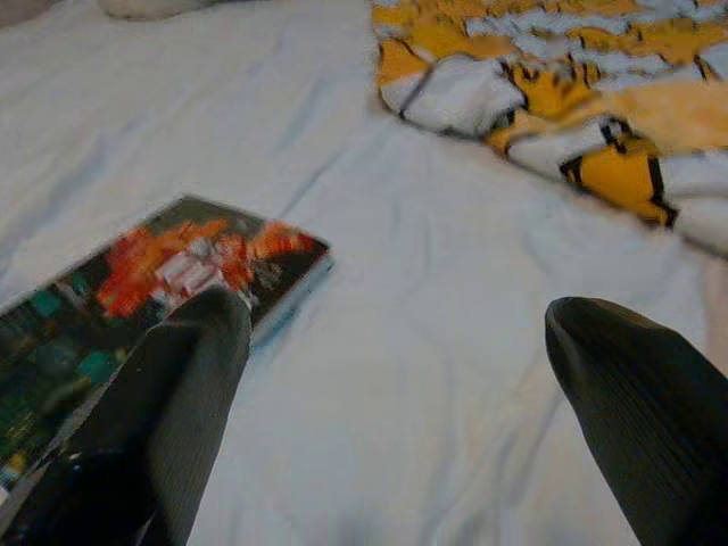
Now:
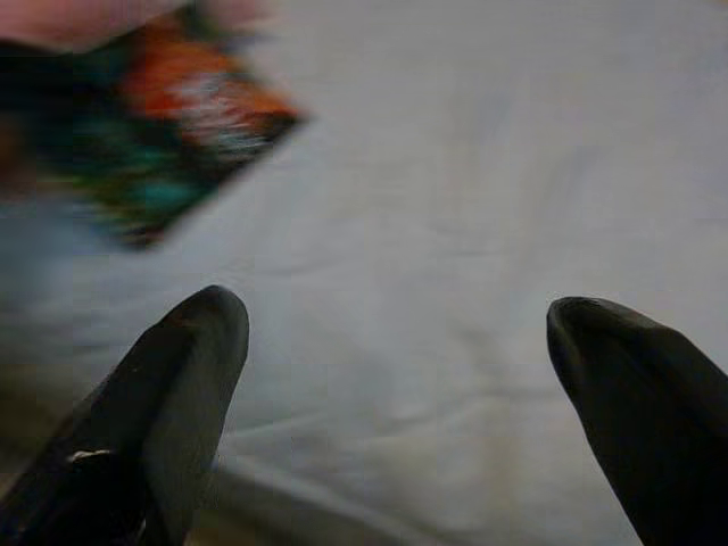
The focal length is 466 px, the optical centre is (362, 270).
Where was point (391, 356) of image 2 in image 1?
out of view
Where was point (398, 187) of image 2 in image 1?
out of view
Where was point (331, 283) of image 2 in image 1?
out of view
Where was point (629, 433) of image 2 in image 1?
on the gripper
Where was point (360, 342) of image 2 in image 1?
out of view
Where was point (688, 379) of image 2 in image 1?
on the gripper
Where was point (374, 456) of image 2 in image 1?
out of view
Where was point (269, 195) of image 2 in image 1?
out of view
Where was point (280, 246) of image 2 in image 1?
out of view
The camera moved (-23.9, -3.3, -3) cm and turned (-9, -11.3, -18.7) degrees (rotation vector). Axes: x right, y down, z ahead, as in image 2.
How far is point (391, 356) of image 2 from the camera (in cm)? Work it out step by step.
Same point in image 1: out of view, so can't triangulate
Depth by eye ≈ 28.2 cm
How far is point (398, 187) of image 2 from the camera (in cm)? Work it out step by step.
Same point in image 1: out of view, so can't triangulate
Depth by eye ≈ 36.5 cm
